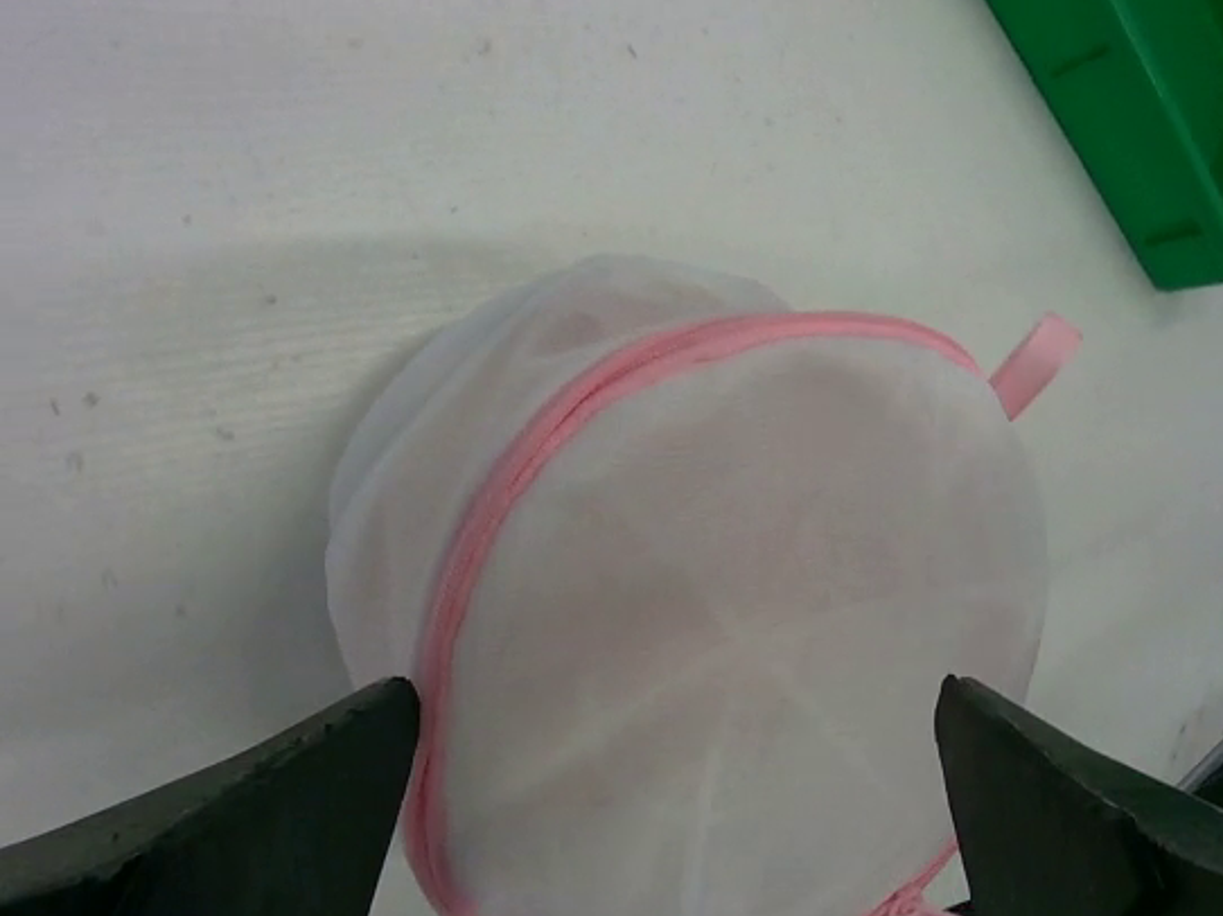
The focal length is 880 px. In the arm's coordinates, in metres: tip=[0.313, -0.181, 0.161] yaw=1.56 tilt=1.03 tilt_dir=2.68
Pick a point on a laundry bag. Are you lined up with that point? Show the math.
Laundry bag: pixel (702, 644)
Where the gripper would land if lowered straight down: (608, 667)
Gap right in the image ≈ 0.021 m
Gap up in the image ≈ 0.003 m
Image right, in the arm's axes = (cos(yaw), sin(yaw)) = (cos(1.56), sin(1.56)) = (0.011, 1.000)
Image up, in the arm's axes = (-sin(yaw), cos(yaw)) = (-1.000, 0.011)
Move = gap right × image right + gap up × image up = 0.021 × (0.011, 1.000) + 0.003 × (-1.000, 0.011) = (-0.003, 0.021) m
New position = tip + move = (0.313, -0.181) + (-0.003, 0.021) = (0.310, -0.160) m
Length of the move = √((-0.003)² + 0.021²) = 0.021 m
Lined up (within 0.02 m)? 0.021 ≥ 0.02, so no
